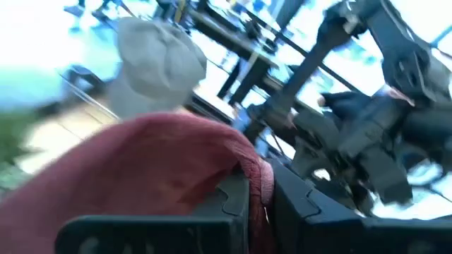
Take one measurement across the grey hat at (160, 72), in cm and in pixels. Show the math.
Actual size ~ 16.4 cm
Opposite edges: (120, 66), (202, 79)
Size in the image = sqrt((202 - 120)**2 + (79 - 66)**2) = 83 px
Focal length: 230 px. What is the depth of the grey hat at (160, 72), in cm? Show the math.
Depth = focal length * actual size / size in the image = 230 * 16.4 / 83 = 45.4 cm
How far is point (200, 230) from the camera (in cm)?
3.4
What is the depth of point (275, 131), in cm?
62.9
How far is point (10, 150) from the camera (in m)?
0.248
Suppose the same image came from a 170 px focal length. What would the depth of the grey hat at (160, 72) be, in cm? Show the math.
Depth = focal length * actual size / size in the image = 170 * 16.4 / 83 = 33.6 cm
